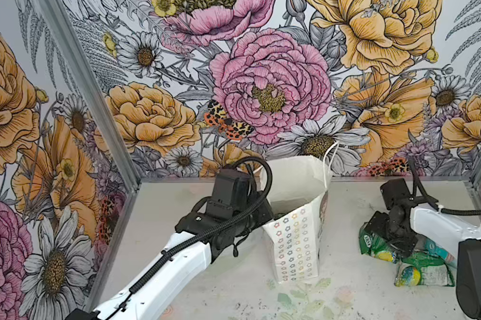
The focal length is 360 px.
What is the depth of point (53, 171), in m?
0.86
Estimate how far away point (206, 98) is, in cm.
104.5
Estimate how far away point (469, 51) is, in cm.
94.0
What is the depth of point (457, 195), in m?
1.24
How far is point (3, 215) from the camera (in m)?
0.71
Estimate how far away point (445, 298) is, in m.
0.96
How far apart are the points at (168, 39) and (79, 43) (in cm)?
22.4
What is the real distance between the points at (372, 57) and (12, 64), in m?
0.81
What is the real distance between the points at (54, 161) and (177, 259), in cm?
55.5
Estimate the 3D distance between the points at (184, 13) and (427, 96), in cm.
68.8
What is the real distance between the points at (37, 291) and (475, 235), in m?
0.91
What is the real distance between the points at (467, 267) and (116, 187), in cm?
105.4
